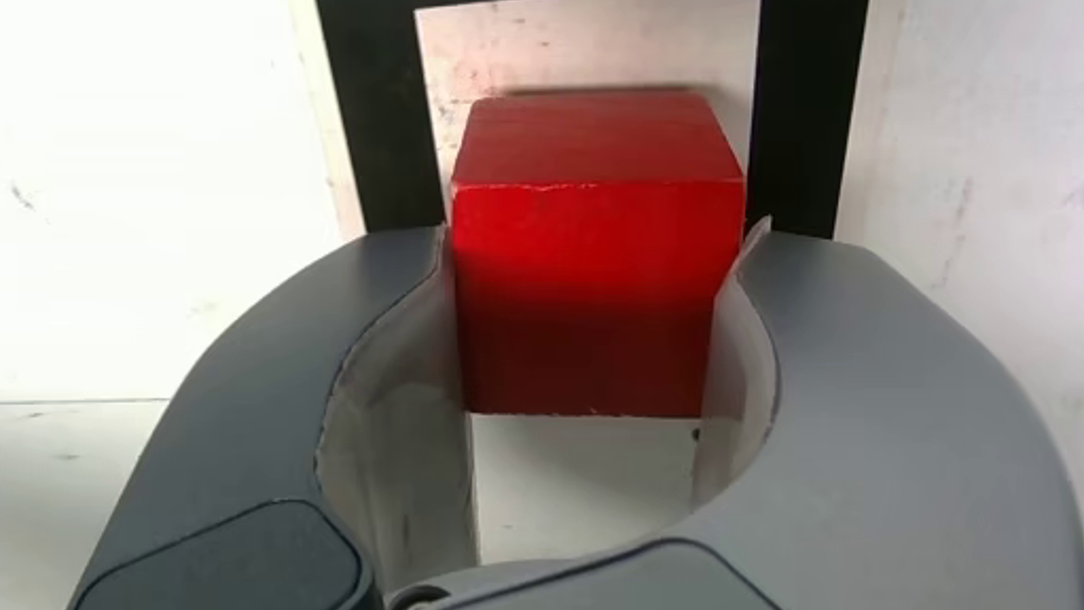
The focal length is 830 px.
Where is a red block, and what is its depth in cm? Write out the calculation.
Position in the image: (595, 200)
Endpoints: (454, 254), (735, 254)
Size in pixels = 735 - 454 = 281 px
True size: about 3.7 cm
Distance = focal length * true size / size in pixels = 830 * 3.7 / 281 = 10.9 cm
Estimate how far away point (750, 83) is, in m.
0.152
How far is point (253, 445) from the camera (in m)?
0.082
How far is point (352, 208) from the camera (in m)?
0.176
